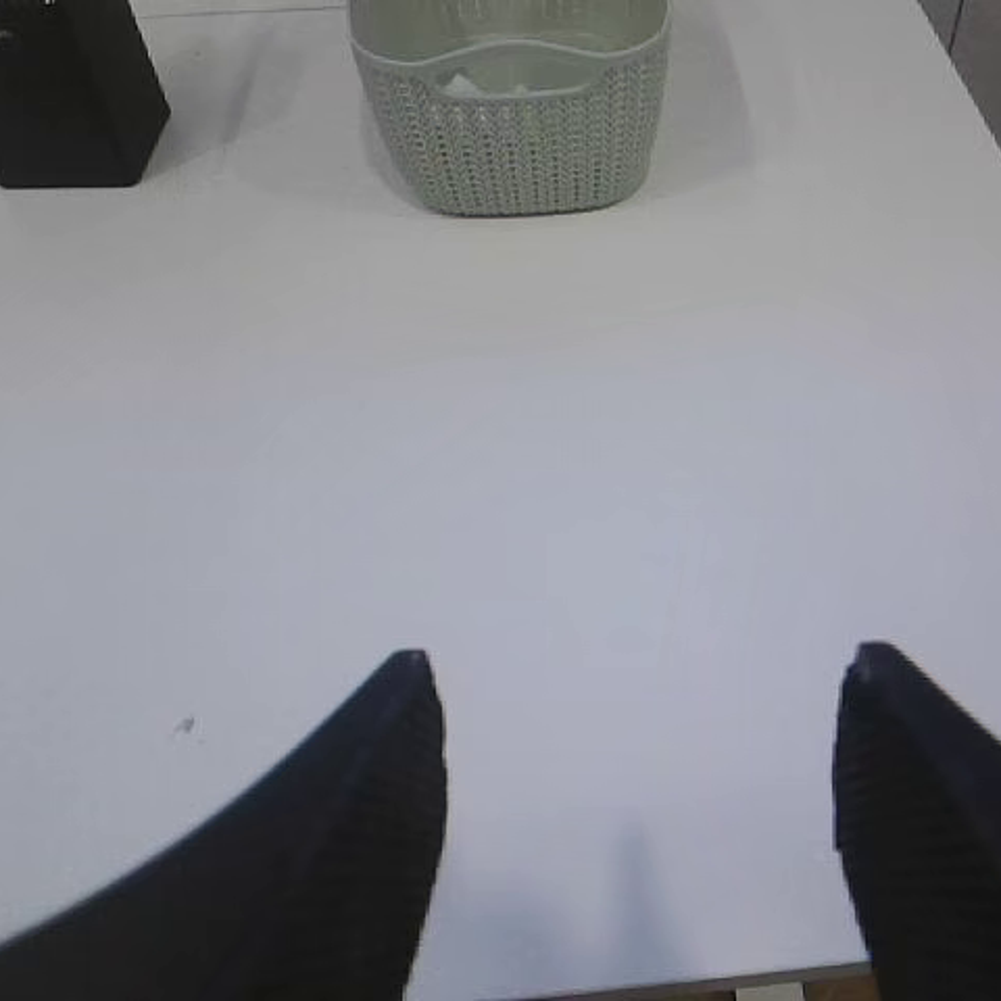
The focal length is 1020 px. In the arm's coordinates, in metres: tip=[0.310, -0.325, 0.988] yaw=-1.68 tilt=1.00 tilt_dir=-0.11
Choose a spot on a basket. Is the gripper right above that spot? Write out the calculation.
Basket: pixel (511, 94)
Spot straight below the gripper: (619, 953)
Gap right in the picture ≈ -0.046 m
Gap up in the picture ≈ 0.347 m
Picture right, in the arm's axes = (cos(yaw), sin(yaw)) = (cos(-1.68), sin(-1.68)) = (-0.109, -0.994)
Picture up, in the arm's axes = (-sin(yaw), cos(yaw)) = (0.994, -0.109)
Move = gap right × picture right + gap up × picture up = -0.046 × (-0.109, -0.994) + 0.347 × (0.994, -0.109) = (0.350, 0.008) m
New position = tip + move = (0.310, -0.325) + (0.350, 0.008) = (0.660, -0.317) m
Distance to move = √(0.350² + 0.008²) = 0.350 m
Lined up (within 0.02 m)? 0.350 ≥ 0.02, so no
